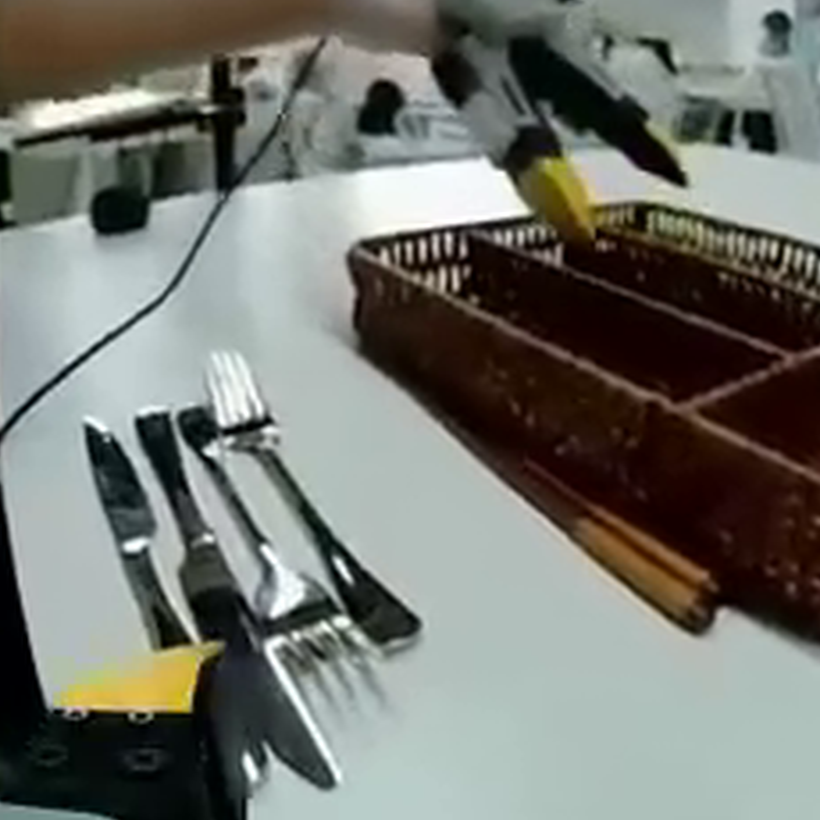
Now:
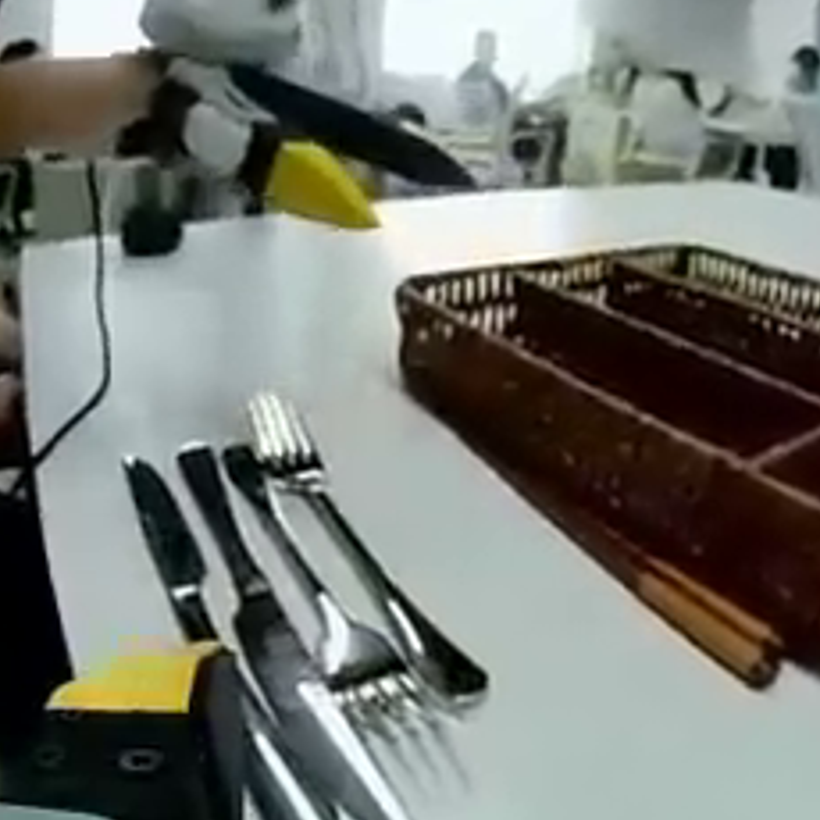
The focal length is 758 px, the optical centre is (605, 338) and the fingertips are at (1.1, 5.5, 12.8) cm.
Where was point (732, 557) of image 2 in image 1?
[683, 508]
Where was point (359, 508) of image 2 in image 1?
[305, 462]
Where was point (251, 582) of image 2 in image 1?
[197, 536]
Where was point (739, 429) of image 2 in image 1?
[682, 376]
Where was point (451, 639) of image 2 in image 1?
[386, 586]
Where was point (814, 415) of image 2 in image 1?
[757, 359]
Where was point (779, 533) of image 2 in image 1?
[722, 479]
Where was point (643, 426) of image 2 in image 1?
[580, 372]
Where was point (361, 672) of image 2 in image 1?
[297, 618]
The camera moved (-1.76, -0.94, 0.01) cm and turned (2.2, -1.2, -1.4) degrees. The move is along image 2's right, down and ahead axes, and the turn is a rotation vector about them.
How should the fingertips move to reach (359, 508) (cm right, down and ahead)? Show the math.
Match in image 1: (305, 462)
Lens distortion: too large to triangulate
Estimated depth ≈ 29.4 cm
Right of the camera ≈ -10.1 cm
Down from the camera ≈ 7.0 cm
From the fingertips = (right, down, depth) - fingertips = (-10.1, 7.0, 29.4) - (1.1, 5.5, 12.8) = (-11.2, 1.5, 16.6) cm
Would the fingertips close on that exact spot? no
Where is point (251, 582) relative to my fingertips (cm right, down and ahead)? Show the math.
Match in image 1: (197, 536)
Lens distortion: too large to triangulate
Estimated depth ≈ 23.6 cm
Right of the camera ≈ -12.5 cm
Down from the camera ≈ 8.6 cm
From the fingertips = (right, down, depth) - fingertips = (-12.5, 8.6, 23.6) - (1.1, 5.5, 12.8) = (-13.6, 3.1, 10.8) cm
Would the fingertips close on that exact spot? no
